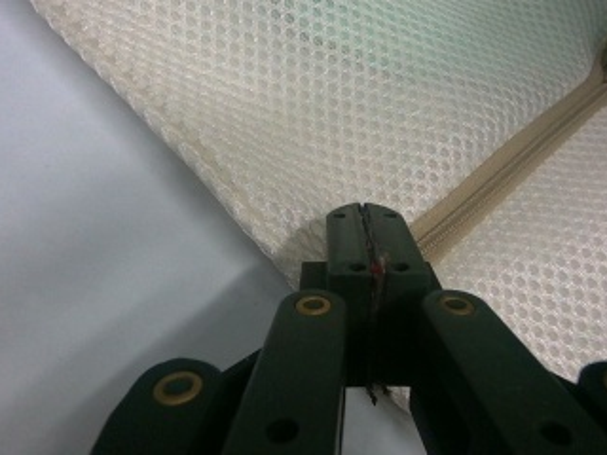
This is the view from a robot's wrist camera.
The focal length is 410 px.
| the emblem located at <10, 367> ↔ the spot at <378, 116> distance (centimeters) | Not in this picture. |
